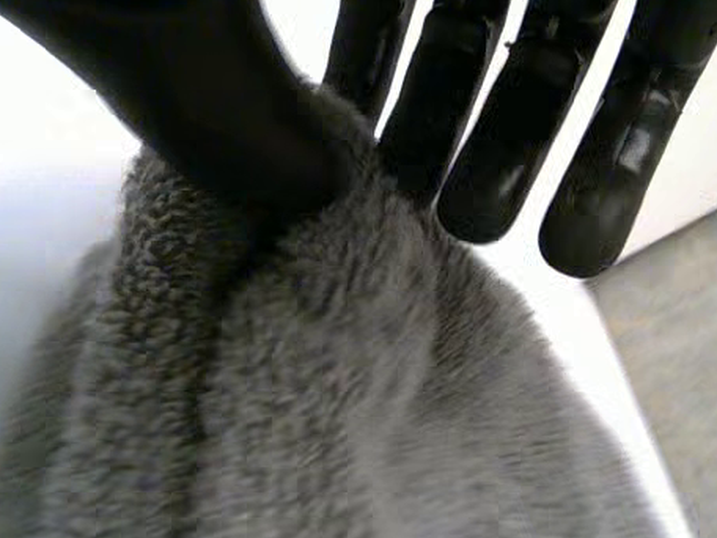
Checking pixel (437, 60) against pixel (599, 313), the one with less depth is pixel (437, 60).
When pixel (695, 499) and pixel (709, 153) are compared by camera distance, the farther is pixel (709, 153).
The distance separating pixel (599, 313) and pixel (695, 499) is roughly 0.261 m.
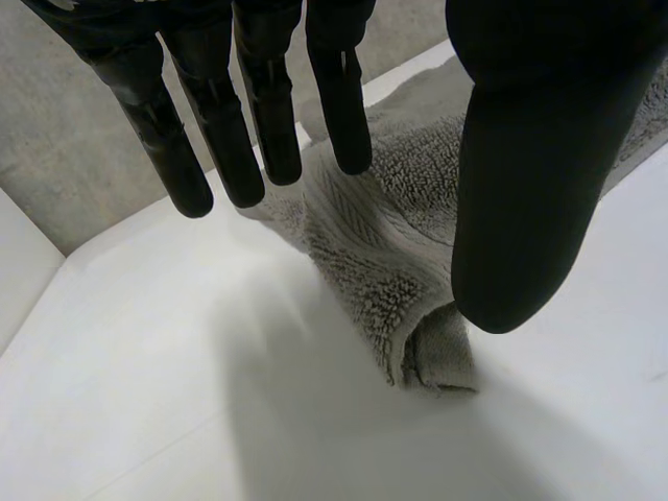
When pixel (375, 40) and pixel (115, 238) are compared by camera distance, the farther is pixel (375, 40).
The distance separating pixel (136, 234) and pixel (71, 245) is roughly 0.183 m.
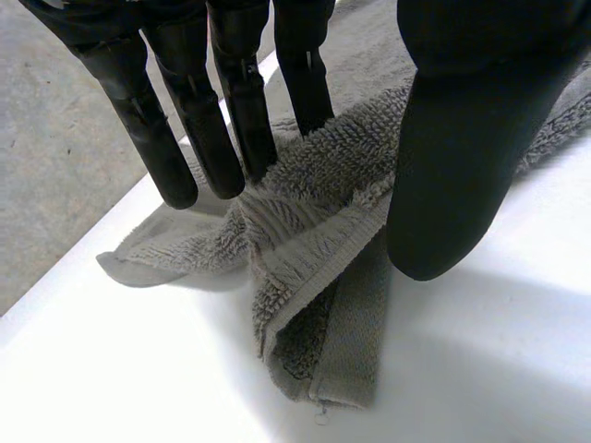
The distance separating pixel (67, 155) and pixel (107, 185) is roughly 0.068 m.
